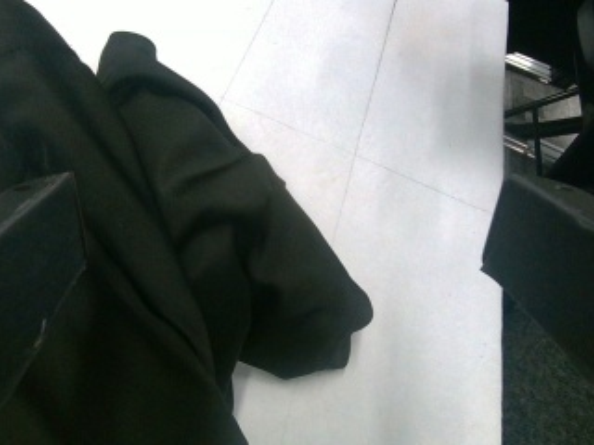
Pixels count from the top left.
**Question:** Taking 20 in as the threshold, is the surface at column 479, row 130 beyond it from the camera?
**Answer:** nope

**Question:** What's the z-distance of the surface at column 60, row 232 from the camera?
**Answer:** About 7 cm from the camera.

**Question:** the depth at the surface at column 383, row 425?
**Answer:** The camera is 19 cm from the surface at column 383, row 425.

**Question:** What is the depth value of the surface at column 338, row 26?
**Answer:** 32 cm or so.

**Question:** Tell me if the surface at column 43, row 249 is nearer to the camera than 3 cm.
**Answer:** nope

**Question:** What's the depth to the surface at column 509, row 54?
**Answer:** Roughly 143 cm.

